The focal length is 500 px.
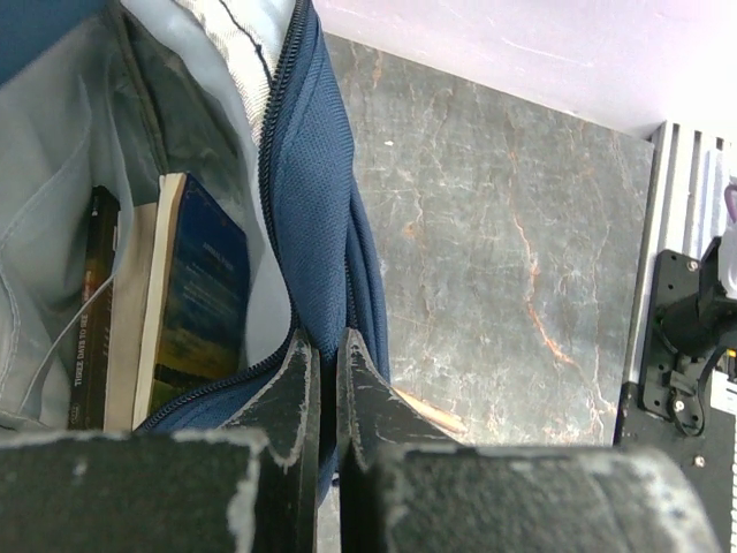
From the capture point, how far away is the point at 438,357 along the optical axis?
0.523 meters

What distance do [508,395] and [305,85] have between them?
1.583ft

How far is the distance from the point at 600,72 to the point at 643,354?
1.211 ft

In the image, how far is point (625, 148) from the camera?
26.52 inches

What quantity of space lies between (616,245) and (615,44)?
0.251 metres

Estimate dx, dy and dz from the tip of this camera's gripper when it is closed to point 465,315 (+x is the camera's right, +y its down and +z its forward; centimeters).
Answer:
(11.5, 2.3, 39.8)

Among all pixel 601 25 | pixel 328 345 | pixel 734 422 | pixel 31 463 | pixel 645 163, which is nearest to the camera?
pixel 31 463

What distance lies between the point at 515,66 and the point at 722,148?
0.299 meters

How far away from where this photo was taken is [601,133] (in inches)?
26.71

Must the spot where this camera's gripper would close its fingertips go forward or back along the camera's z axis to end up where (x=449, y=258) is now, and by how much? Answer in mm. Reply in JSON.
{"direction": "forward", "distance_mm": 423}

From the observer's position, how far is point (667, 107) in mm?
684

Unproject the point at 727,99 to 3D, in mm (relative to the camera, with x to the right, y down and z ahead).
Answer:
(449, -222, 649)

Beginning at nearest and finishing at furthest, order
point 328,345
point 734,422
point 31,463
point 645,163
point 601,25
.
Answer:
point 31,463, point 328,345, point 734,422, point 601,25, point 645,163

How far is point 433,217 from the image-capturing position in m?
0.592

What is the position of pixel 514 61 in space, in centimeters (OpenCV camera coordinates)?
(19.5, -29.0, 68.2)

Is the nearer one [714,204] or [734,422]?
[734,422]

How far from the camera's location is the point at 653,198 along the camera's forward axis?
644mm

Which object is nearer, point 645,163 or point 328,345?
point 328,345

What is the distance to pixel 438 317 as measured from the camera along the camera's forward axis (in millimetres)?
542

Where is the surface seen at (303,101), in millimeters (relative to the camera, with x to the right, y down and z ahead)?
(-11, -30, 86)

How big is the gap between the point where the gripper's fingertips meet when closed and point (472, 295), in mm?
428

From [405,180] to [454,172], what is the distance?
0.063m

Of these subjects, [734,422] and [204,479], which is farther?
[734,422]

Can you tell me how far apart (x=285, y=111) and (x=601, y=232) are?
60.6 cm

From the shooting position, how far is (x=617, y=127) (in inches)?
27.80

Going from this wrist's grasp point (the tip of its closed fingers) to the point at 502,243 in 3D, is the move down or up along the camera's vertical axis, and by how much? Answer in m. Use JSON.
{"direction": "up", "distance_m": 0.057}

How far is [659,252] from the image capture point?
24.02 inches
